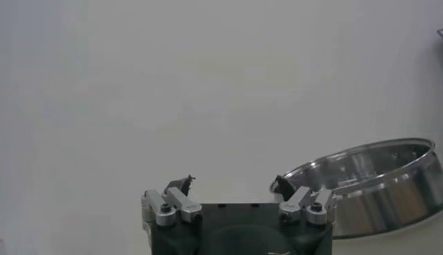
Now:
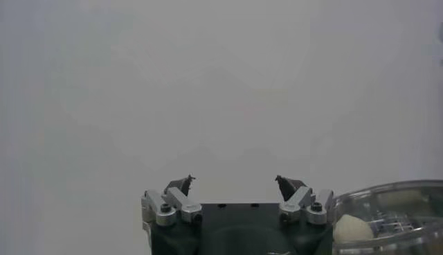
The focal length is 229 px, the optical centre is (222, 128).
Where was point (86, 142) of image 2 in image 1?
[65, 113]
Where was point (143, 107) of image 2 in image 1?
[124, 76]
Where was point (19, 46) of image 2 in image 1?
out of view
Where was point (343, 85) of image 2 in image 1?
[326, 55]
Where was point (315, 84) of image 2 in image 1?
[299, 53]
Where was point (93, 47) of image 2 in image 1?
[65, 12]
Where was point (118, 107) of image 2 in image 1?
[97, 76]
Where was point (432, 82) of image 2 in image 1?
[411, 53]
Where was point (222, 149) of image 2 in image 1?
[206, 118]
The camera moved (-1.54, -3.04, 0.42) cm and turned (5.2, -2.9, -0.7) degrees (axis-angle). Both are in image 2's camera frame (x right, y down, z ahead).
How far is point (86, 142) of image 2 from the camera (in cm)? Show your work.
In image 1: (65, 113)
Lens distortion: small
Without the rotation = (65, 113) rotated by (-5.2, 2.9, 0.7) degrees = (82, 132)
Parallax in y = 132 − 142 = -10 px
Pixels from centre = 132 − 128 = 4 px
Depth = (focal length × move down − pixels from centre × move ahead) ÷ parallax = (229 × (-3.04) − 4 × 0.42) ÷ (-10) = (-696.16 − 1.68) ÷ (-10) = -697.84 ÷ (-10) = 69.8 cm
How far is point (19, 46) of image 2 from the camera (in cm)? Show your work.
In image 1: out of view, so can't triangulate
Estimated depth ≈ 67.7 cm
